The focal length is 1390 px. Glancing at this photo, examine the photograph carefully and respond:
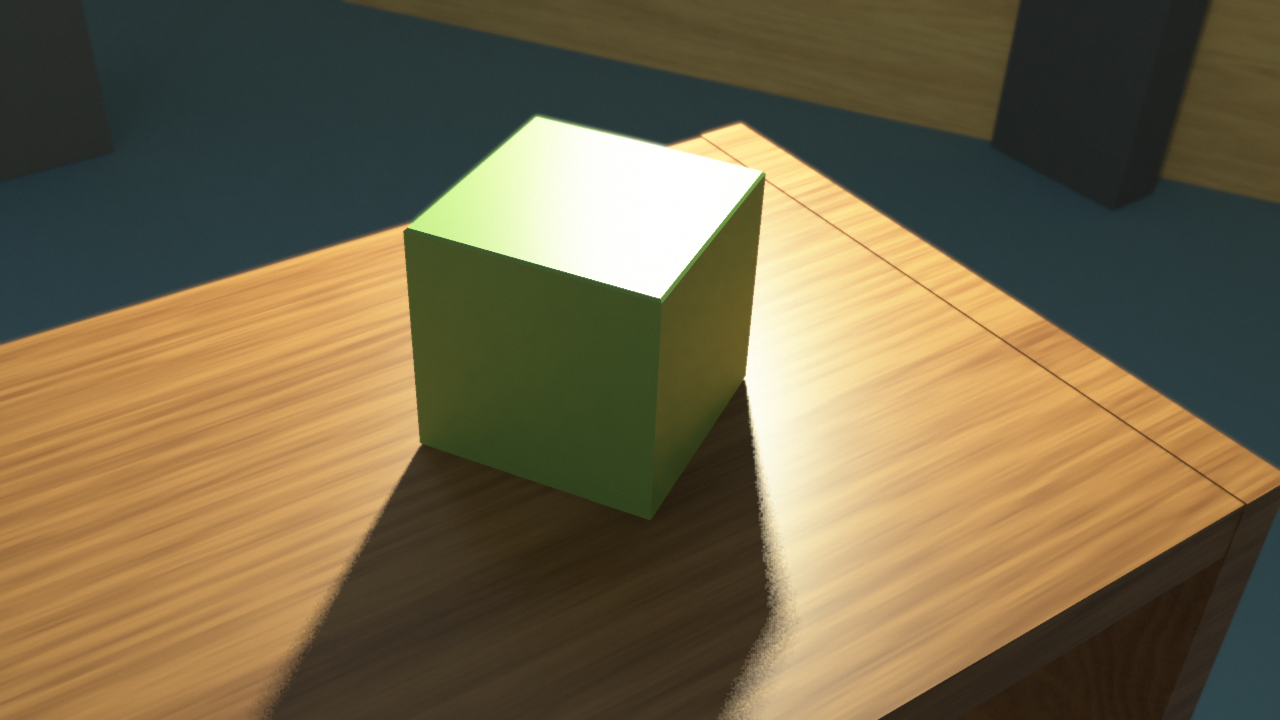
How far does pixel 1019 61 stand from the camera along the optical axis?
2698 mm

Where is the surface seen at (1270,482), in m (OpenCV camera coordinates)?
(0.141, 0.027, 0.311)

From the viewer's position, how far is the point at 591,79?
9.938ft

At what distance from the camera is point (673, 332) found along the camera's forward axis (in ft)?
0.893

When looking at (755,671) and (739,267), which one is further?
(739,267)

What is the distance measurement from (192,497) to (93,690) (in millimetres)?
53

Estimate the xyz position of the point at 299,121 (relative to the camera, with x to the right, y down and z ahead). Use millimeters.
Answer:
(-694, -486, 2824)

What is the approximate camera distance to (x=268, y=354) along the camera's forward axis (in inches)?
13.28

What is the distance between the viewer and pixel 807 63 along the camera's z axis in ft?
9.618

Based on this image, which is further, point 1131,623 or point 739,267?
point 1131,623

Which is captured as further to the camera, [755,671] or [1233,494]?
[1233,494]

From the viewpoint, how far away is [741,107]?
9.658 feet

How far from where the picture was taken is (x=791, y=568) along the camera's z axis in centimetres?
28.4

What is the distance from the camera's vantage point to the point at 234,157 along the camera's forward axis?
8.838 feet

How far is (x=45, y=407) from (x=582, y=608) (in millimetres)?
138

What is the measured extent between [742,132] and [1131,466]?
17.6 cm

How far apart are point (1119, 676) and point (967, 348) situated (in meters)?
0.094

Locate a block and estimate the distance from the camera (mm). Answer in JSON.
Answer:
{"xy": [583, 310], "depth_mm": 270}
